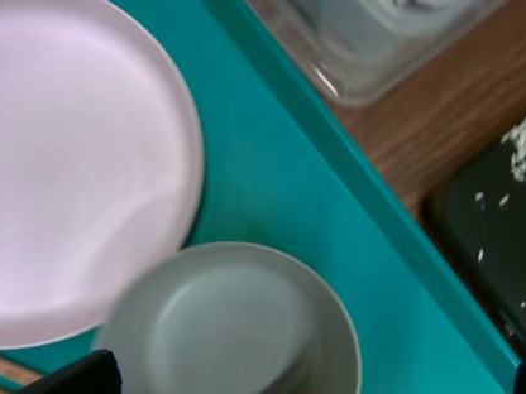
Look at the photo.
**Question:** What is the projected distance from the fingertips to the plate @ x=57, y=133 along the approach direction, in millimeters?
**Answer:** 151

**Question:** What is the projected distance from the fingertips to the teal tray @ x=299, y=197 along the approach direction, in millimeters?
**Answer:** 152

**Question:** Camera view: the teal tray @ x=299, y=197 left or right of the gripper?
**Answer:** left

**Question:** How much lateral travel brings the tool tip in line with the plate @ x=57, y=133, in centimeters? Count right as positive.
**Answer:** -14.1

